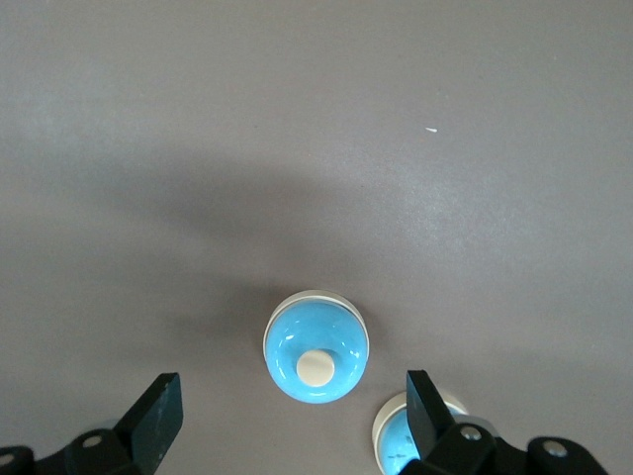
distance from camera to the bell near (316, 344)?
19.8 cm
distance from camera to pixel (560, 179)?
22.2 cm
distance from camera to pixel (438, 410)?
11.8 cm
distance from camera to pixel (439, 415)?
11.5 cm
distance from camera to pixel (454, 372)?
23.6 cm
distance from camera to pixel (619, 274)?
22.5 cm
